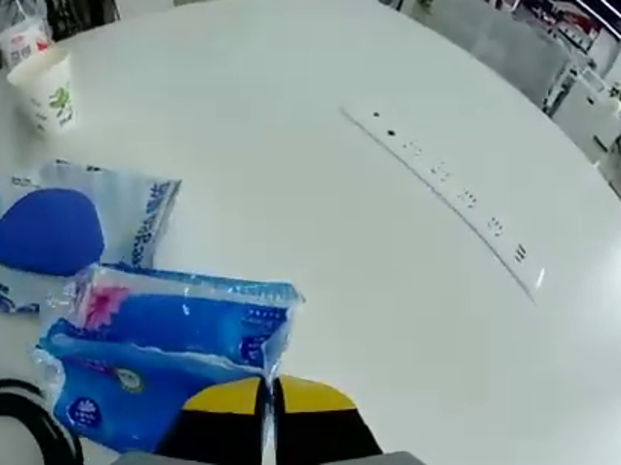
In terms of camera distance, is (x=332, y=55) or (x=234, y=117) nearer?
(x=234, y=117)

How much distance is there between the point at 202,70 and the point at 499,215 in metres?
0.402

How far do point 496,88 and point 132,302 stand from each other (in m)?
0.784

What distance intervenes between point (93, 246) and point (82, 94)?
0.240 metres

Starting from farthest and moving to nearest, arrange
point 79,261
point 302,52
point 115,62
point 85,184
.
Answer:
point 302,52 > point 115,62 > point 85,184 > point 79,261

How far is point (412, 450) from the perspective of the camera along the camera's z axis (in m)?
0.173

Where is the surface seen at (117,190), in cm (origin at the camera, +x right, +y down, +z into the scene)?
(-14.9, -3.4, 21.7)

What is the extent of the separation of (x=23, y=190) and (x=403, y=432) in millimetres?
358

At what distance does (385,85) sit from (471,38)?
6.750ft

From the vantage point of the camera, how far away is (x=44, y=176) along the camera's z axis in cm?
20.6

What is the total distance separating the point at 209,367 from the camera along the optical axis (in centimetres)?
12.5

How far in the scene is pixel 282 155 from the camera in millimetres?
293

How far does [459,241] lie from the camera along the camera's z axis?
11.28 inches

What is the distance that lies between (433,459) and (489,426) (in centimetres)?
6.0

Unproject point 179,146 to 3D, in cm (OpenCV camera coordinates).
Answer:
(-11.9, -8.1, 27.2)

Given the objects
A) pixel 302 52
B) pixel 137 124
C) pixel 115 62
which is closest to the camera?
pixel 137 124

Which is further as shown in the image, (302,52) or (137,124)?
(302,52)

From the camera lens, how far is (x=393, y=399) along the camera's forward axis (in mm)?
192

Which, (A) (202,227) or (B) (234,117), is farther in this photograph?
(B) (234,117)

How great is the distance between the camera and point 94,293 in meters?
0.131

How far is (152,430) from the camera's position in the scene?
0.113 metres

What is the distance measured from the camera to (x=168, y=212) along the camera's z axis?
21.0 centimetres

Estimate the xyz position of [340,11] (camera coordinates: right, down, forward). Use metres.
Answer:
(0.091, -0.522, 0.631)
